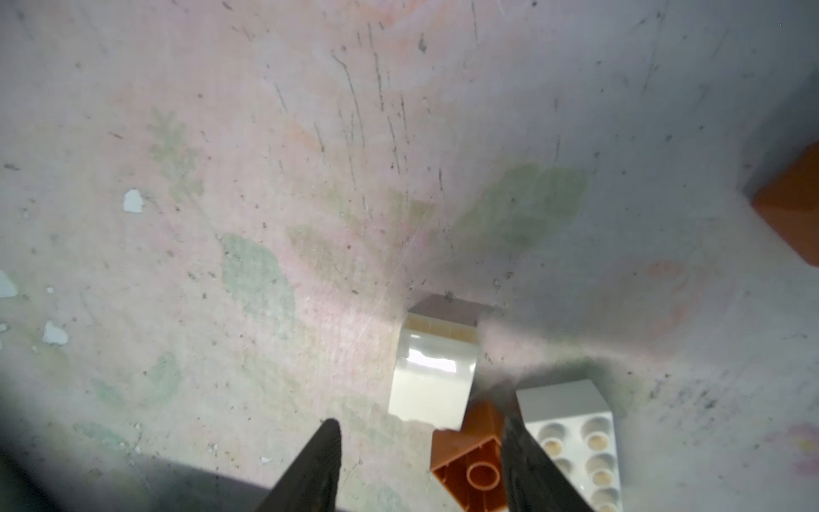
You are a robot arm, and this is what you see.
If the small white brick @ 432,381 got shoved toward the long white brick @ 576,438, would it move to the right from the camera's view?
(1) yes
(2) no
1
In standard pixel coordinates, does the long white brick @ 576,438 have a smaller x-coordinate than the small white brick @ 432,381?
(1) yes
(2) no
2
